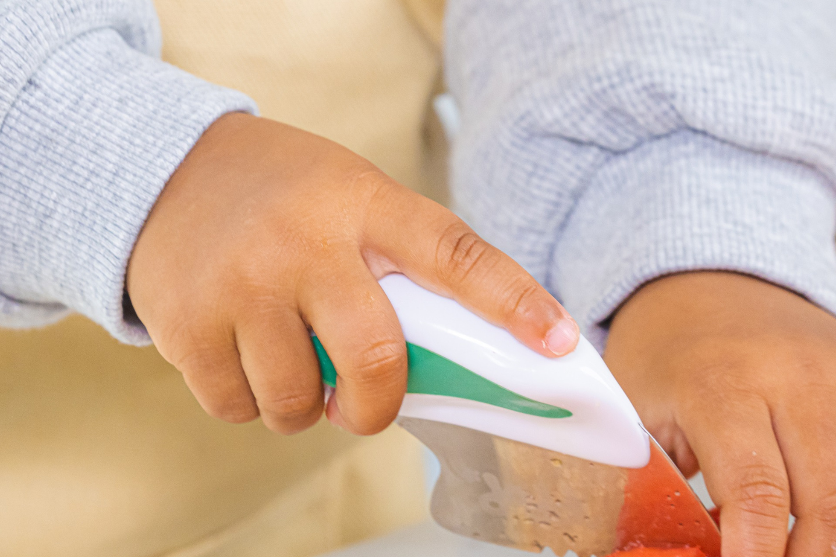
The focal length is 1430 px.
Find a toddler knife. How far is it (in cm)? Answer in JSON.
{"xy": [533, 439], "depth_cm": 30.8}
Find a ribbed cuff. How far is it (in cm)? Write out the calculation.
Location: (87, 173)
Endpoints: (27, 301), (143, 55)
Span in pixels = √((143 - 27)² + (301 - 55)²) = 272 px
Real span ≈ 6.0 cm
Depth = focal length · real span / span in pixels = 1430 · 6.0 / 272 = 31.5 cm
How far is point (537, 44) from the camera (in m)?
0.413
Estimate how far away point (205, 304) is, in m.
0.303
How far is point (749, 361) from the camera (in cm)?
32.6
